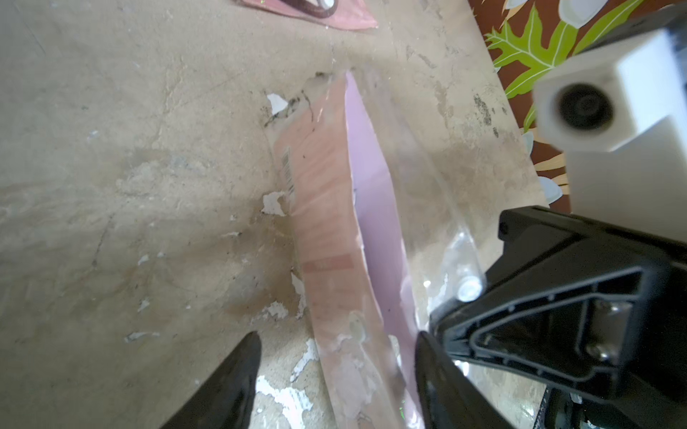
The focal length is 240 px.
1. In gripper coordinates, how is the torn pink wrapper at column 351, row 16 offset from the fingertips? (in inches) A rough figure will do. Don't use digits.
zero inches right, then six inches up, then ten inches forward
